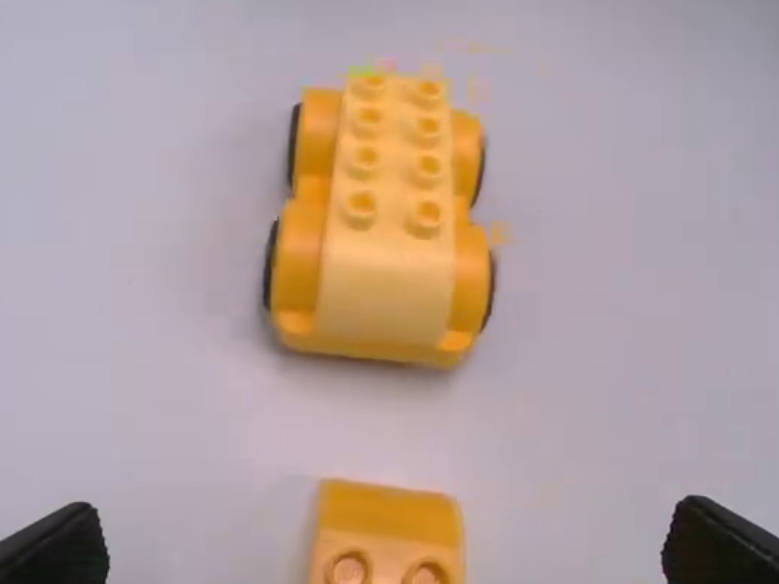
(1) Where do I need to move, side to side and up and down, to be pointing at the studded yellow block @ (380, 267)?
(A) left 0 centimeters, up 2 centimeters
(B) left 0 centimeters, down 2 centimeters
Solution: (A)
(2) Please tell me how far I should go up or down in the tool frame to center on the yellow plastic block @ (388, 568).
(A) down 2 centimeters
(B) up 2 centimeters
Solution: (A)
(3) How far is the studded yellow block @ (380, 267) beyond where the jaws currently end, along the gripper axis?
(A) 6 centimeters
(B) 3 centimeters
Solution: (A)
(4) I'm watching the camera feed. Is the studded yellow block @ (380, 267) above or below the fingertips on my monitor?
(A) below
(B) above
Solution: (B)
